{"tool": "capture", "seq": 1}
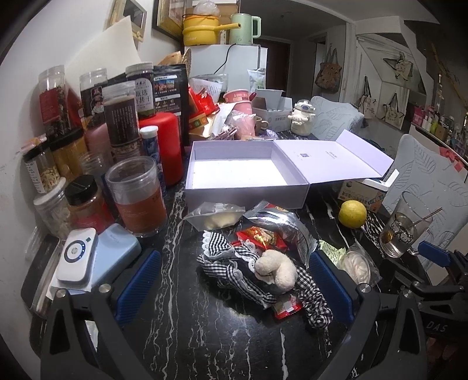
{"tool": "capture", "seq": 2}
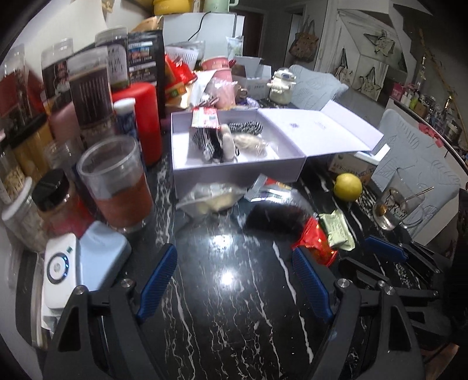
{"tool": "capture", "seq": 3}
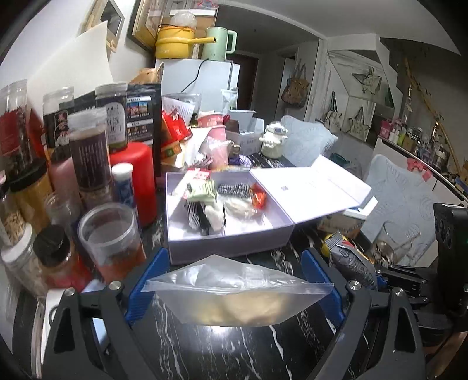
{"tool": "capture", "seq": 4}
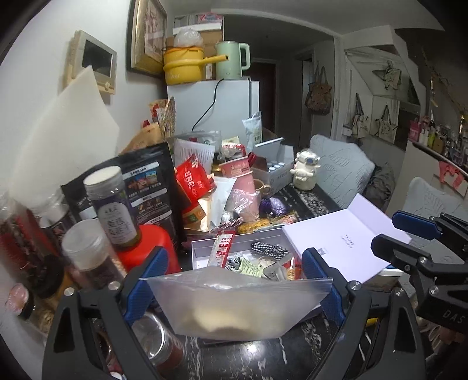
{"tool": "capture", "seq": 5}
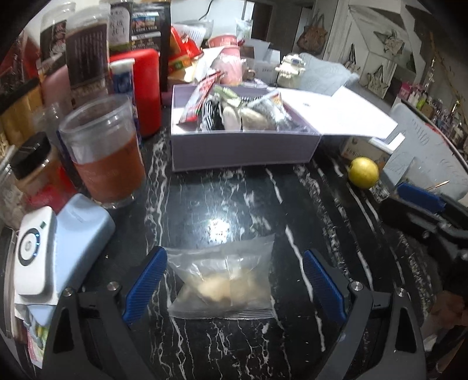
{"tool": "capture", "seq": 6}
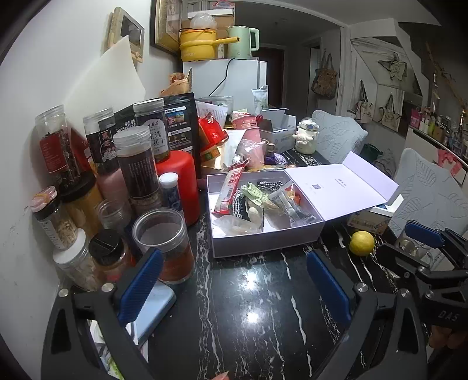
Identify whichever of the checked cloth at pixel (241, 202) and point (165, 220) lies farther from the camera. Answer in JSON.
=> {"estimate": "checked cloth at pixel (241, 202)"}
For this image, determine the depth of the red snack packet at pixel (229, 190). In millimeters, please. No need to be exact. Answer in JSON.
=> {"estimate_mm": 421}
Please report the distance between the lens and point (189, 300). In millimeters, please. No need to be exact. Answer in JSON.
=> {"estimate_mm": 257}
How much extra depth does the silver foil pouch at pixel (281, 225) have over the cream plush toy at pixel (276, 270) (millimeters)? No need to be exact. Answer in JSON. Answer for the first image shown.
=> {"estimate_mm": 72}
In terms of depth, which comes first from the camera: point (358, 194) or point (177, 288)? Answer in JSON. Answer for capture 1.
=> {"estimate": "point (177, 288)"}
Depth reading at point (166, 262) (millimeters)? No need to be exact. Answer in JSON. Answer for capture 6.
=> {"estimate_mm": 240}
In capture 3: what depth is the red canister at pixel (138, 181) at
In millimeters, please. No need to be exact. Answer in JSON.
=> {"estimate_mm": 274}
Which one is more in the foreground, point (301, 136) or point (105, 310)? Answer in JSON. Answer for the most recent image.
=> {"estimate": "point (105, 310)"}
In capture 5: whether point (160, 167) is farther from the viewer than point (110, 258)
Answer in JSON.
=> {"estimate": true}
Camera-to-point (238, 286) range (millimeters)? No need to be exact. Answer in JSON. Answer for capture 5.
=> {"estimate_mm": 149}
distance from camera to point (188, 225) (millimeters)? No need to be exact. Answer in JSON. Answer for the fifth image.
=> {"estimate_mm": 187}
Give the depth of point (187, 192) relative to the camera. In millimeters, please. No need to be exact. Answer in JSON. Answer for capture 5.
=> {"estimate_mm": 214}
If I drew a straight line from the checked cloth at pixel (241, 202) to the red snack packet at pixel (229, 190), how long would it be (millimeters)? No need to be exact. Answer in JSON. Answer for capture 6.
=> {"estimate_mm": 51}
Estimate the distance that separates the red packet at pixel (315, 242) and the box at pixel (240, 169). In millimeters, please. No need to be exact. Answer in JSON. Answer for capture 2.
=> {"estimate_mm": 150}
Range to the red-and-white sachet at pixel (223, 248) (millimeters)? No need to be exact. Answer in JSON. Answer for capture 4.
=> {"estimate_mm": 353}
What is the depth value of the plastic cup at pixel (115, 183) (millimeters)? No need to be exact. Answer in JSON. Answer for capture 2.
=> {"estimate_mm": 165}
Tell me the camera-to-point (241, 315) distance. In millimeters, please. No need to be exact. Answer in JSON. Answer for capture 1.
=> {"estimate_mm": 184}
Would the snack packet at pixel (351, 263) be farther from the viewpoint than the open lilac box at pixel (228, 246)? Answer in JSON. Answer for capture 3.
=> {"estimate": false}
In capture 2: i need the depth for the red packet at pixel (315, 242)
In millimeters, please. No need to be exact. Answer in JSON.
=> {"estimate_mm": 202}
